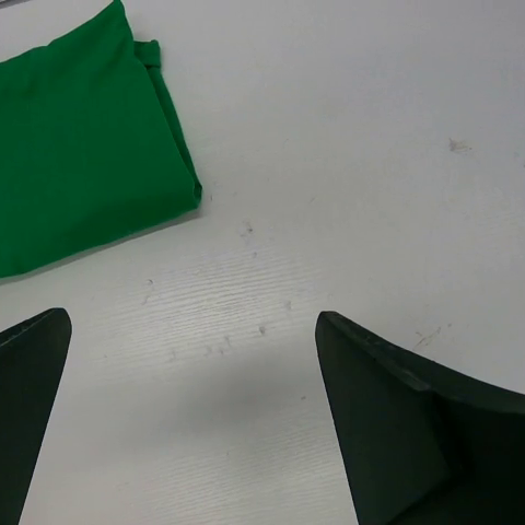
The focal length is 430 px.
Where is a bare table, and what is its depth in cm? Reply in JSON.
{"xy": [387, 164], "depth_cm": 36.6}
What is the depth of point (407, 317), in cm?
34.6
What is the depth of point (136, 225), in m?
0.354
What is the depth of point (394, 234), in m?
0.357
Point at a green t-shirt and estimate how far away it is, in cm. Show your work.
Pixel: (43, 153)
Edge pixels: (7, 60), (76, 254)
Size in the image = sqrt((76 - 7)**2 + (254 - 60)**2) = 206 px
Physical size ~ 18.5 cm
Depth = focal length * physical size / size in the image = 430 * 18.5 / 206 = 38.6 cm
